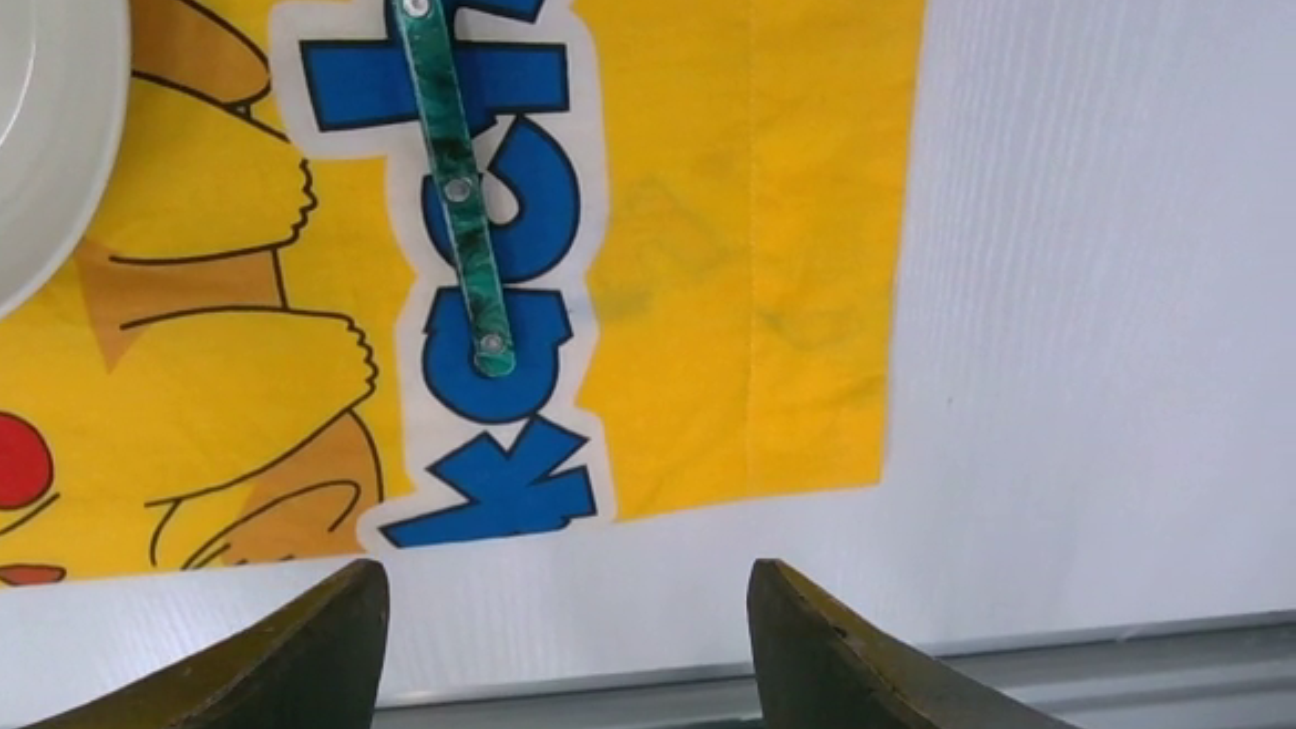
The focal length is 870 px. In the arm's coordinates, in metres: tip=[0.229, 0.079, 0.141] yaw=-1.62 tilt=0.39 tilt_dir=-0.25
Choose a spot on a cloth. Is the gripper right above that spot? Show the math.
Cloth: at (235, 386)
Spot straight below the gripper: (535, 319)
Offset right in the image ~ -0.091 m
Offset up in the image ~ -0.020 m
Image right, in the arm's axes = (cos(yaw), sin(yaw)) = (cos(-1.62), sin(-1.62)) = (-0.049, -0.999)
Image up, in the arm's axes = (-sin(yaw), cos(yaw)) = (0.999, -0.049)
Move = offset right * image right + offset up * image up = -0.091 * (-0.049, -0.999) + (-0.020) * (0.999, -0.049) = (-0.016, 0.092) m
Goal = tip + move = (0.229, 0.079) + (-0.016, 0.092) = (0.213, 0.171) m
Distance to move = sqrt((-0.016)**2 + 0.092**2) = 0.093 m
Lined up (within 0.02 m)? 0.093 >= 0.02, so no
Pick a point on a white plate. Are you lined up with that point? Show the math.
White plate: at (3, 5)
Spot straight below the gripper: (535, 319)
Offset right in the image ~ -0.125 m
Offset up in the image ~ 0.084 m
Image right, in the arm's axes = (cos(yaw), sin(yaw)) = (cos(-1.62), sin(-1.62)) = (-0.049, -0.999)
Image up, in the arm's axes = (-sin(yaw), cos(yaw)) = (0.999, -0.049)
Move = offset right * image right + offset up * image up = -0.125 * (-0.049, -0.999) + 0.084 * (0.999, -0.049) = (0.090, 0.121) m
Goal = tip + move = (0.229, 0.079) + (0.090, 0.121) = (0.319, 0.200) m
Distance to move = sqrt(0.090**2 + 0.121**2) = 0.151 m
Lined up (within 0.02 m)? 0.151 >= 0.02, so no
